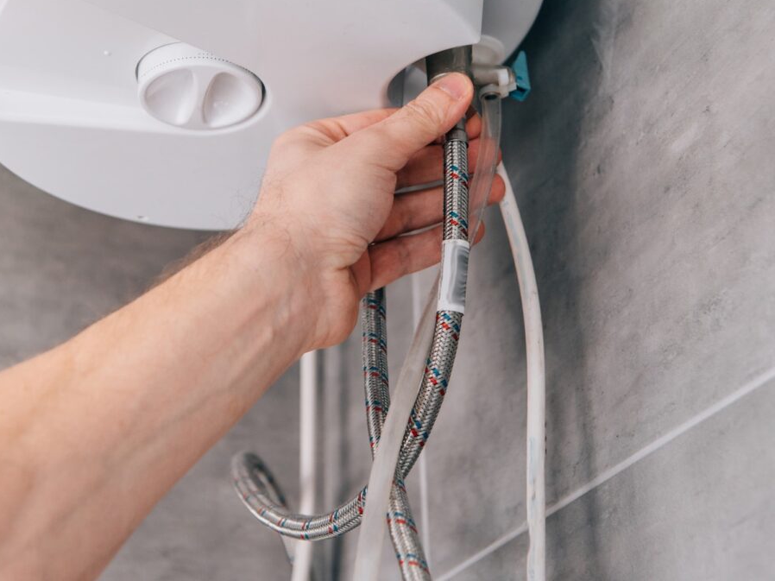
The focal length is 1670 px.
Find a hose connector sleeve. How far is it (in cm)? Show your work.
Location: (453, 275)
Edges: (450, 311), (456, 239)
Size in pixels = sqrt((456 - 450)**2 + (311 - 239)**2) = 72 px
Physical size ~ 4.3 cm
Distance = focal length * physical size / size in pixels = 1670 * 4.3 / 72 = 99.7 cm
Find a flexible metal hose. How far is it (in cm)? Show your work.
Location: (377, 410)
Edges: (325, 538), (463, 130)
Size in pixels = sqrt((463 - 325)**2 + (538 - 130)**2) = 431 px
Physical size ~ 26.5 cm
Distance = focal length * physical size / size in pixels = 1670 * 26.5 / 431 = 102.7 cm
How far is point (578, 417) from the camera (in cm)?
103.3
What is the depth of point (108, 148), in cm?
111.0
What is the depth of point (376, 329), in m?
1.084
